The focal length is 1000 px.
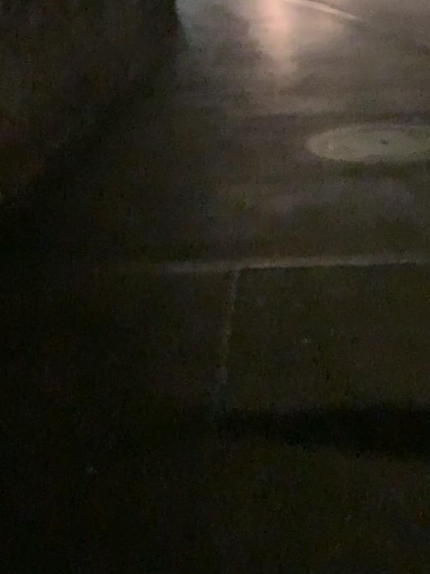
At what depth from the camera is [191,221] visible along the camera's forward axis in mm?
4822

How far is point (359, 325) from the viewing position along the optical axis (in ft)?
11.8

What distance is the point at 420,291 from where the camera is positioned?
383 centimetres

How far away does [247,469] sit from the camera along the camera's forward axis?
2.76 meters

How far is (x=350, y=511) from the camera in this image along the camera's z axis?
2539 millimetres

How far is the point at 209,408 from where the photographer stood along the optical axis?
310cm

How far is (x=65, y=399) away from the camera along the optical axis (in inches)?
126

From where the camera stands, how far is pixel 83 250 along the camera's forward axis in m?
4.54
